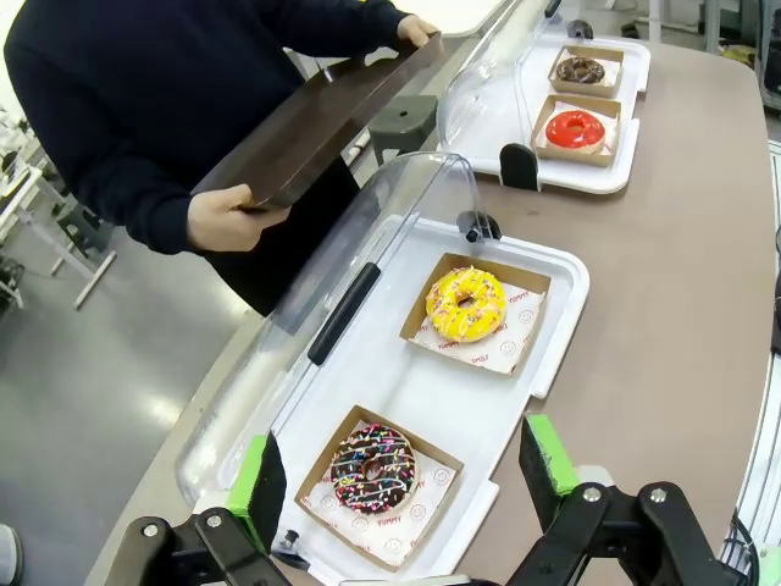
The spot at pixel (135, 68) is 14.1 in above the table.
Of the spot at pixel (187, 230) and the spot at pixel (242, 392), the spot at pixel (187, 230) is higher.
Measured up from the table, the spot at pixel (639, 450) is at 0.0 in.
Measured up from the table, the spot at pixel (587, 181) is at 1.0 in.
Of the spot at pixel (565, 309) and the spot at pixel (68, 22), the spot at pixel (68, 22) is higher.
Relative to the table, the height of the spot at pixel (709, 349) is 0.0 in.
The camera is 18.4 in above the table.
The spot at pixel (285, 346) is 7.0 in above the table.
